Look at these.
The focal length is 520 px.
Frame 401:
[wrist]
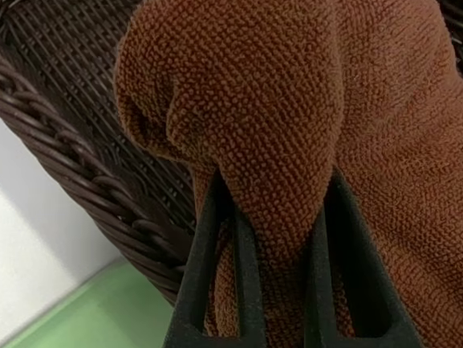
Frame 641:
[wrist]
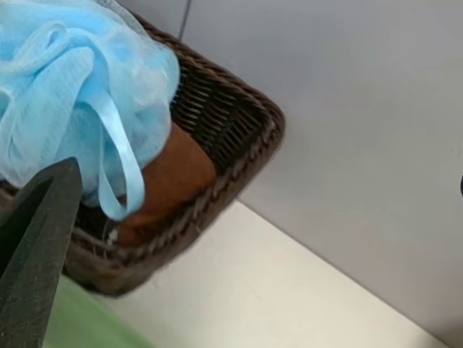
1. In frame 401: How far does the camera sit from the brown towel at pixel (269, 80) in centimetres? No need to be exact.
9
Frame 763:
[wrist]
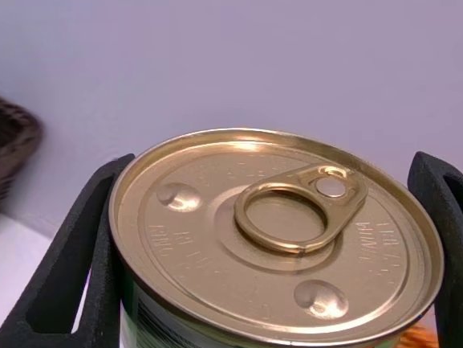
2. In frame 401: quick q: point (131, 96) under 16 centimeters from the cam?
Yes.
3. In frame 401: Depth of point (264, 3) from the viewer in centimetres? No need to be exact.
10
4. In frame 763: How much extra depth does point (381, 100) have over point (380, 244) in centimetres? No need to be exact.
21
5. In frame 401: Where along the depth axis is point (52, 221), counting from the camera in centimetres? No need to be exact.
27
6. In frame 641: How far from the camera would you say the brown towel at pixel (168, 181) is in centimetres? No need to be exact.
34
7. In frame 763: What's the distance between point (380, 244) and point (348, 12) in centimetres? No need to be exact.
22
